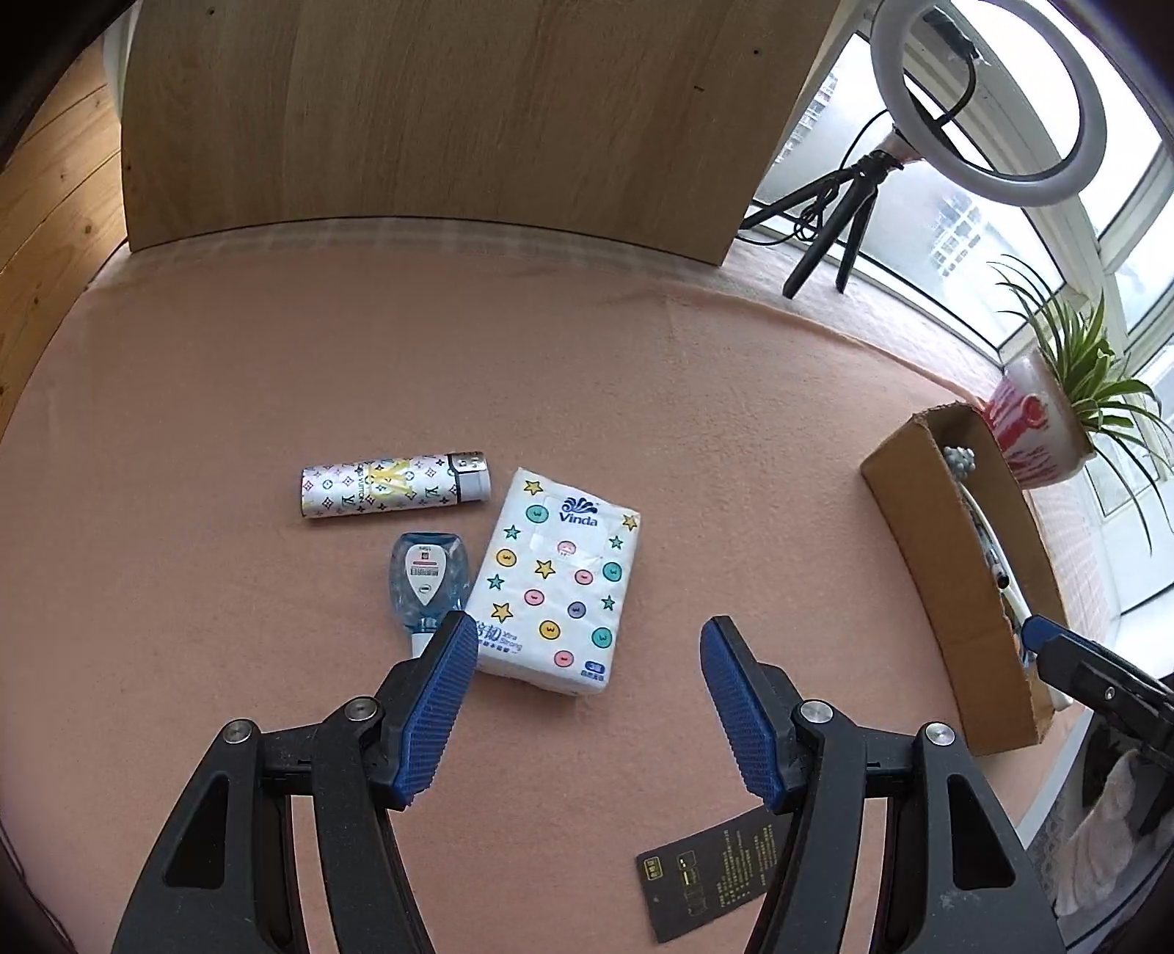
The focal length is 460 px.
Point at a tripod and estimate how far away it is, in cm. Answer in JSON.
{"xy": [844, 220], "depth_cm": 33.1}
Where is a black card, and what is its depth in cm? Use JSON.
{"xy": [723, 869], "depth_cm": 14.8}
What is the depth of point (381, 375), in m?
0.213
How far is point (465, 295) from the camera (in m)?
0.256
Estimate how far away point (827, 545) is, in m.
0.249
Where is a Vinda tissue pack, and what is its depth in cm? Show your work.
Location: (559, 579)
Edges: (526, 682), (579, 489)
Apparent span = √((579 − 526)² + (682 − 489)²) = 200 px
Physical span ≈ 7.7 cm
Distance from the camera = focal length × physical span / apparent span = 460 × 7.7 / 200 = 17.7 cm
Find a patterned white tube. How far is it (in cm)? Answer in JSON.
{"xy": [392, 484], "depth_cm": 17.9}
